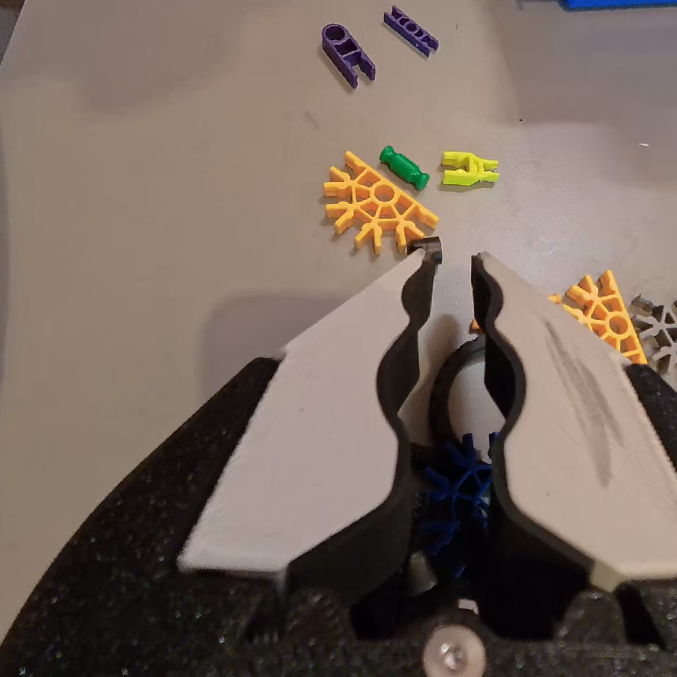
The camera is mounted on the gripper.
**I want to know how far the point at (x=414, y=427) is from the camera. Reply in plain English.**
Seen from the camera, the point at (x=414, y=427) lies at a depth of 155 mm.

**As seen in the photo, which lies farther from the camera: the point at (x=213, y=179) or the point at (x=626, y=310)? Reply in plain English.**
As for the point at (x=213, y=179) and the point at (x=626, y=310), the farther away is the point at (x=213, y=179).

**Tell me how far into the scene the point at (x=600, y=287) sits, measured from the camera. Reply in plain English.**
The point at (x=600, y=287) has a depth from the camera of 165 mm.

